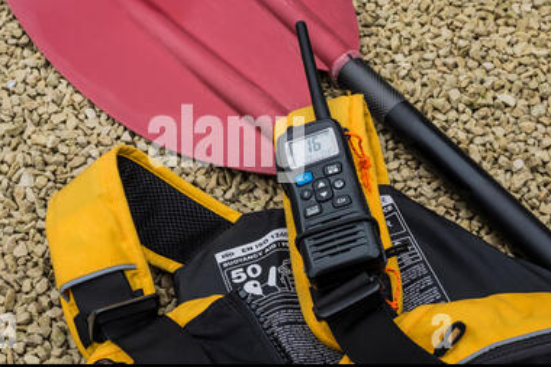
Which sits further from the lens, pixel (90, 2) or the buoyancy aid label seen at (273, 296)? Pixel (90, 2)
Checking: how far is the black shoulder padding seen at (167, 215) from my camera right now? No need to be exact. 90 centimeters
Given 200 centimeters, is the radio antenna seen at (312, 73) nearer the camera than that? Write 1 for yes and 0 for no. 1
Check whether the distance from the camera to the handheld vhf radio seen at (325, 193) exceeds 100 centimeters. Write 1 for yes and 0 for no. 0
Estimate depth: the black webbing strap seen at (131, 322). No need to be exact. 82 centimeters
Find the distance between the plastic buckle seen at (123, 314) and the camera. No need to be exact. 82 centimeters
